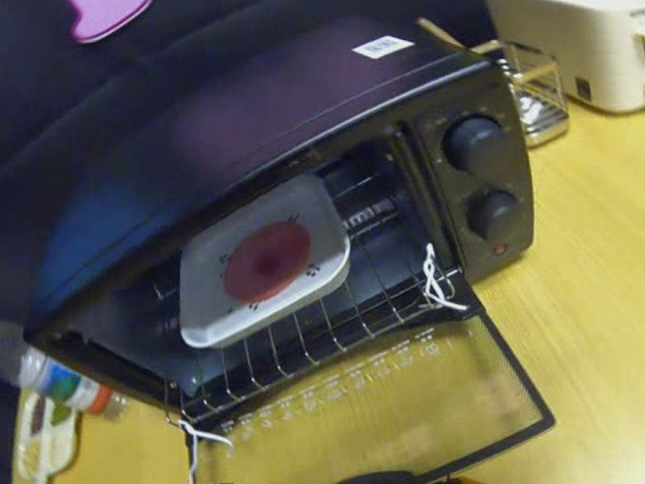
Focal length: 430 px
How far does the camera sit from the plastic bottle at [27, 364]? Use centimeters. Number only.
30.3
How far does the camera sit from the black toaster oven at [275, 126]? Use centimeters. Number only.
22.0
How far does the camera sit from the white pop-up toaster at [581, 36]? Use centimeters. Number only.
31.8
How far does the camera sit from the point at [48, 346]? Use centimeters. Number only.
21.9
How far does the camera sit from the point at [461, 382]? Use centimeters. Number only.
26.9
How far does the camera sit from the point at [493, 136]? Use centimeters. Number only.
20.2
